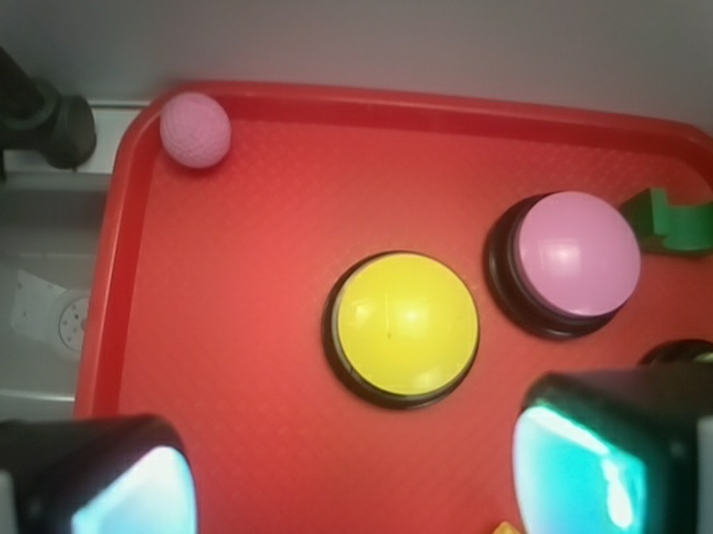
1. What is the depth value of the spot at 9,69 in m?
0.214 m
2. Need to know the nearer one: the spot at 117,269 or the spot at 396,119.
The spot at 117,269
3. What's the spatial distance between the spot at 293,159 and the spot at 21,116 in m?
0.155 m
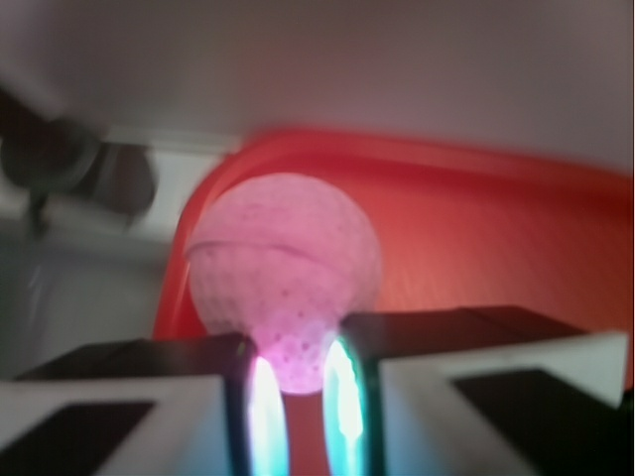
4. What is the depth value of the spot at 349,77 in m?
0.125 m
5. Need to know the nearer one: the spot at 154,244 or the spot at 85,182.
The spot at 85,182
6. What's the spatial distance between the spot at 598,236 and the spot at 478,81 in m?
0.098 m
